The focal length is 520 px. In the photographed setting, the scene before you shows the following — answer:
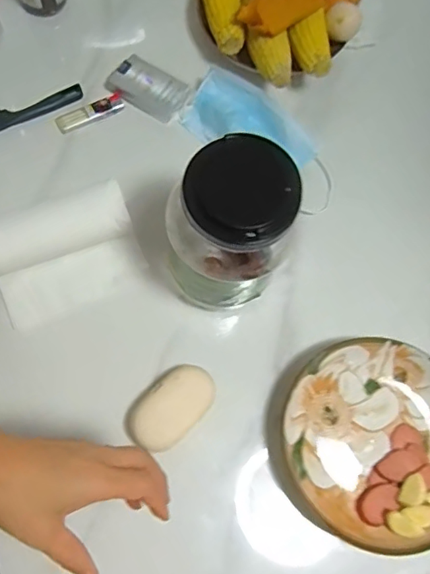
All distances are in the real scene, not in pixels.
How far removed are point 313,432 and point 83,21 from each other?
1.927 feet

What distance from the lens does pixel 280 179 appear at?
41.8 centimetres

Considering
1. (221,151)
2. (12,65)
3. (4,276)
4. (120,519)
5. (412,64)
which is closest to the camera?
(221,151)

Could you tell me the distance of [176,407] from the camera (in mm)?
514

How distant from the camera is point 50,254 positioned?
55.5 centimetres

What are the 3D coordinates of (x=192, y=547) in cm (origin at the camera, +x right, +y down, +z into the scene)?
(-2.2, 24.8, 49.8)

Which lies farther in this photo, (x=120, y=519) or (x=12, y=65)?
(x=12, y=65)

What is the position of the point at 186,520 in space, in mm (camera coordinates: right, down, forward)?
(-28, 226, 505)

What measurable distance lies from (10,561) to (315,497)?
0.29 m

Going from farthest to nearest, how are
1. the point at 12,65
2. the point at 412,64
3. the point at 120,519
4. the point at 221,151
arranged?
the point at 412,64 > the point at 12,65 > the point at 120,519 > the point at 221,151

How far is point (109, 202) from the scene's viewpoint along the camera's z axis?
548 mm

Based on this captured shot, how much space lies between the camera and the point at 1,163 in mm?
610

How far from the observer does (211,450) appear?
533 millimetres

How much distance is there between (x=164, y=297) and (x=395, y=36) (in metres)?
0.47

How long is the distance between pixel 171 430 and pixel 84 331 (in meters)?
0.14

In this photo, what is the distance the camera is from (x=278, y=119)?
0.66 meters

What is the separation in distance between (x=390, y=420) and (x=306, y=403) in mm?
90

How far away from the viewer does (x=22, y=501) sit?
330mm

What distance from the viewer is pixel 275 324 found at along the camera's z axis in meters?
0.57

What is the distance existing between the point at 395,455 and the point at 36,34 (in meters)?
0.65

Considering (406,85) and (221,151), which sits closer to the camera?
(221,151)

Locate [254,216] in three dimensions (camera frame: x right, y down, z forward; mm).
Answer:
(31, -55, 410)

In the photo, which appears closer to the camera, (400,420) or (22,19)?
(400,420)
